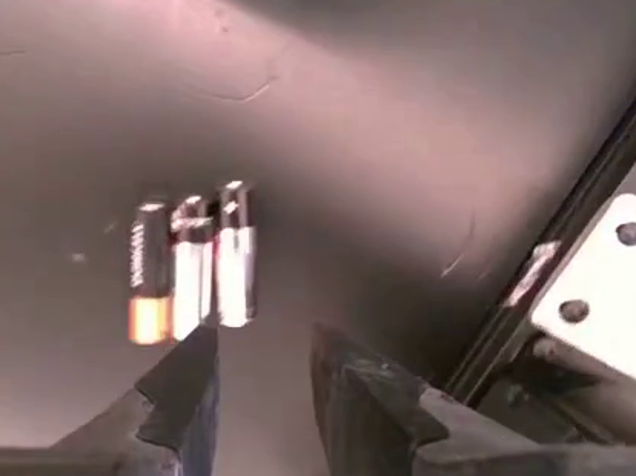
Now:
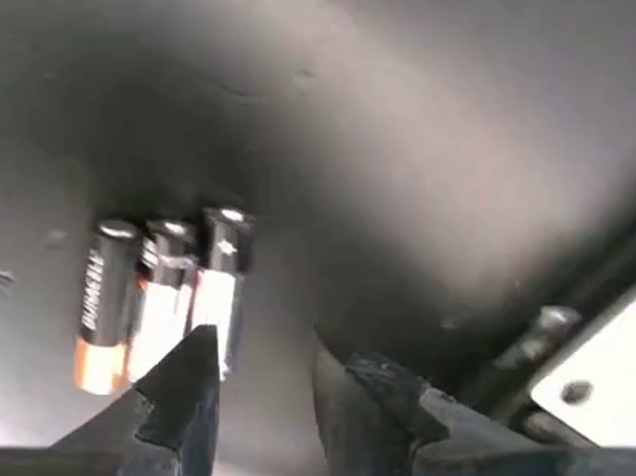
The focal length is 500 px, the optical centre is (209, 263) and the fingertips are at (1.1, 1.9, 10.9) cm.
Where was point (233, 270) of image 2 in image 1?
[244, 225]
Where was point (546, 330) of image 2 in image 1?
[537, 266]
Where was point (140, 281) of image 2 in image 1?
[171, 244]
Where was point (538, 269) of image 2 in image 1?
[516, 216]
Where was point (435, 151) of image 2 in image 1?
[394, 125]
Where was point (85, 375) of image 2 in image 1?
[136, 326]
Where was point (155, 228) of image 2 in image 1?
[179, 201]
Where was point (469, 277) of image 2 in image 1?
[458, 231]
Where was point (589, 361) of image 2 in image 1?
[577, 280]
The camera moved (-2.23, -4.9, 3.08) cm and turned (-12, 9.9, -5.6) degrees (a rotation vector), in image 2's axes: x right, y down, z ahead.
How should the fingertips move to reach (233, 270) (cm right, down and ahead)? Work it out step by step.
In image 1: (244, 225)
Lens distortion: small
With the camera's turn undone = (244, 225) rotated by (12, -9.9, 5.6) degrees = (166, 116)
Disparity in y = 116 − 270 = -154 px
Pixels from centre = 116 − 263 = -147 px
Depth = (focal length × move down − pixels from centre × move ahead) ÷ disparity = (500 × (-4.9) − (-147) × 3.08) ÷ (-154) = (-2450 − (-452.76)) ÷ (-154) = -1997.24 ÷ (-154) = 13.0 cm
Right of the camera = (x − centre x) × depth ÷ focal length = (233 − 209) × 13.0 ÷ 500 = 0.6 cm
Down from the camera = (y − centre y) × depth ÷ focal length = (270 − 263) × 13.0 ÷ 500 = 0.2 cm
Offset = (right, down, depth) − fingertips = (0.6, 0.2, 13.0) − (1.1, 1.9, 10.9) = (-0.5, -1.7, 2.1) cm
Between the fingers? no
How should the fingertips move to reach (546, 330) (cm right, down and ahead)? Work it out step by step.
In image 1: (537, 266)
Lens distortion: small
With the camera's turn undone = (537, 266) rotated by (12, -9.9, 5.6) degrees = (432, 190)
Disparity in y = 190 − 330 = -140 px
Pixels from centre = 190 − 263 = -73 px
Depth = (focal length × move down − pixels from centre × move ahead) ÷ disparity = (500 × (-4.9) − (-73) × 3.08) ÷ (-140) = (-2450 − (-224.84)) ÷ (-140) = -2225.16 ÷ (-140) = 15.9 cm
Right of the camera = (x − centre x) × depth ÷ focal length = (546 − 209) × 15.9 ÷ 500 = 10.7 cm
Down from the camera = (y − centre y) × depth ÷ focal length = (330 − 263) × 15.9 ÷ 500 = 2.1 cm
Offset = (right, down, depth) − fingertips = (10.7, 2.1, 15.9) − (1.1, 1.9, 10.9) = (9.6, 0.2, 5.0) cm
Between the fingers? no
